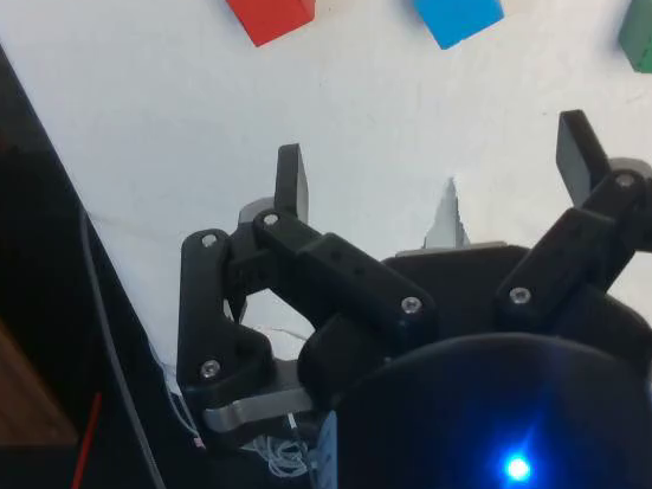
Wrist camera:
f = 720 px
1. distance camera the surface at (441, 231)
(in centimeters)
The camera is 74.3 cm from the surface at (441, 231).
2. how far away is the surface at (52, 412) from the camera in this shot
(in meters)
Around 1.102 m.
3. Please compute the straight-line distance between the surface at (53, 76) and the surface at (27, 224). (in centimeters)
roughly 104.0 cm
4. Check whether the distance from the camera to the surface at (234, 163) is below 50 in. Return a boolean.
true
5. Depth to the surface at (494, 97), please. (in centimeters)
It's roughly 62.7 cm from the lens.
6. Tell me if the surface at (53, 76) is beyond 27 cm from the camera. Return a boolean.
true
